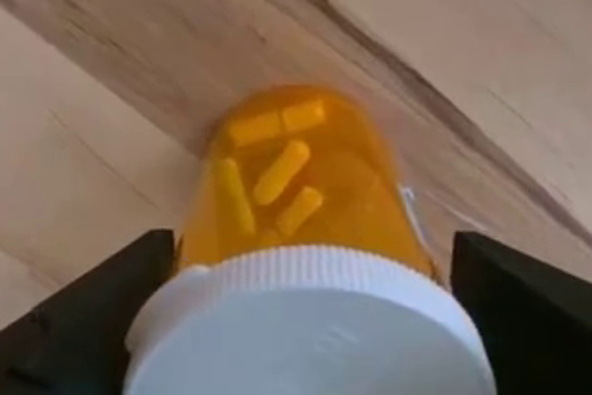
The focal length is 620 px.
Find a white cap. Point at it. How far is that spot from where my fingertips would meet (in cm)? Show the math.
Where the fingertips would meet: pixel (325, 252), depth ≈ 10.9 cm
White cap: pixel (311, 386), depth ≈ 7.1 cm
Ahead = object depth - fingertip depth = 7.1 - 10.9 = -3.8 cm
Right of the fingertips ≈ -0.5 cm
Down from the fingertips ≈ 0.9 cm
Total distance = sqrt(ahead^2 + right^2 + down^2) = sqrt((-3.8)^2 + (-0.5)^2 + 0.9^2) = 3.9 cm
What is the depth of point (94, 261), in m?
0.143
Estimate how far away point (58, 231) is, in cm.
14.0
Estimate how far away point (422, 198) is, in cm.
13.4
